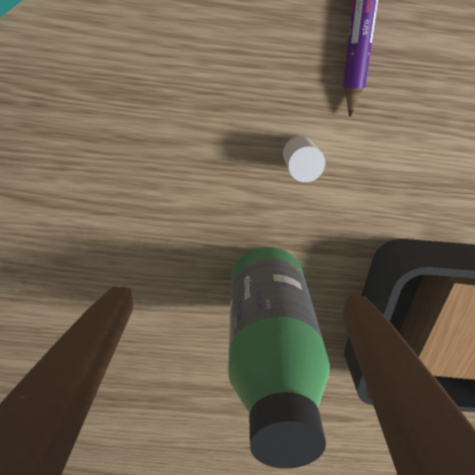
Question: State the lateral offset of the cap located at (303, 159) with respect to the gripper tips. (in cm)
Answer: 3.1 cm right.

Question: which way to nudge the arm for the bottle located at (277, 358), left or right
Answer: Pretty sure it's right.

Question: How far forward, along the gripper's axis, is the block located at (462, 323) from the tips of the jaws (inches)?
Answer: The block located at (462, 323): 3.5 in.

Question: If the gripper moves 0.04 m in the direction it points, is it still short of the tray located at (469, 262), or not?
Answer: yes

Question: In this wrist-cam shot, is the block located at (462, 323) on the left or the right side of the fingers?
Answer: right

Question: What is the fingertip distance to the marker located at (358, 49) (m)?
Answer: Looks like 0.141 m.

